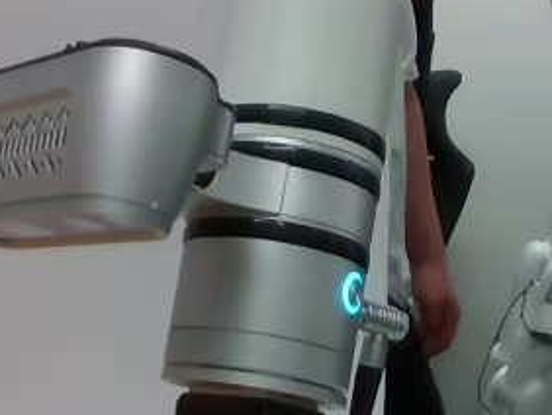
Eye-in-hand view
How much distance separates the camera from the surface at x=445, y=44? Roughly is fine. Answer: 234 centimetres
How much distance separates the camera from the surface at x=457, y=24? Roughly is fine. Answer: 234 centimetres
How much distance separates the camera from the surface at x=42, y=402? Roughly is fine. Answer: 82 centimetres
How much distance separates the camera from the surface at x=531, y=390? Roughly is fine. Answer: 181 centimetres
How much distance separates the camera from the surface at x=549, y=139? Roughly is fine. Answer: 233 centimetres
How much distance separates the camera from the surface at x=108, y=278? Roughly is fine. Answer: 81 centimetres
